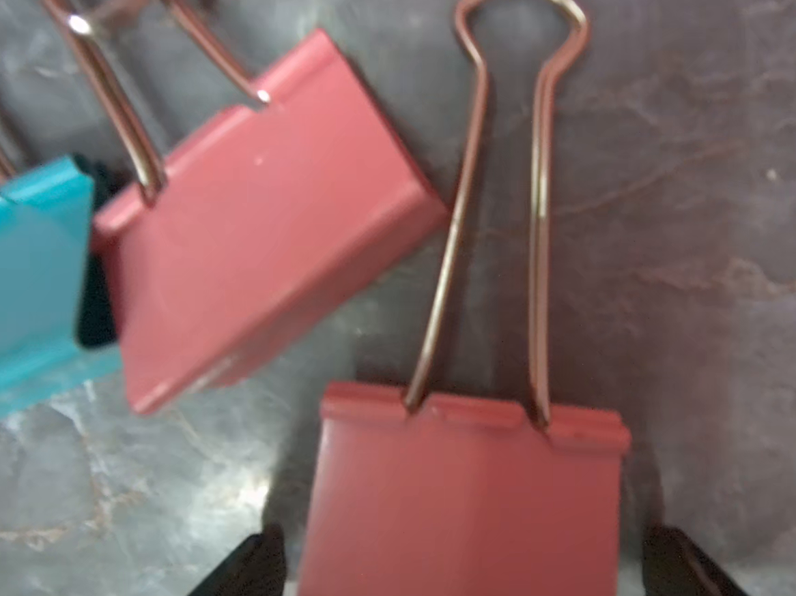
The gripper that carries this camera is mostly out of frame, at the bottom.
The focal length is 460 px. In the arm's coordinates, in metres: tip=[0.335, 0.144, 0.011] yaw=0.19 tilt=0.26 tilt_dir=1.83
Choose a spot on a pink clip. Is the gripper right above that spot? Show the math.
Pink clip: at (463, 512)
Going straight down, the gripper lands at: (460, 551)
Offset right in the image ≈ 0.001 m
Offset up in the image ≈ 0.022 m
Image right, in the arm's axes = (cos(yaw), sin(yaw)) = (cos(0.19), sin(0.19)) = (0.982, 0.189)
Image up, in the arm's axes = (-sin(yaw), cos(yaw)) = (-0.189, 0.982)
Move = offset right × image right + offset up × image up = 0.001 × (0.982, 0.189) + 0.022 × (-0.189, 0.982) = (-0.003, 0.022) m
Goal = tip + move = (0.335, 0.144) + (-0.003, 0.022) = (0.332, 0.166) m
Distance to move = √((-0.003)² + 0.022²) = 0.022 m
Lined up (within 0.02 m)? 0.022 ≥ 0.02, so no
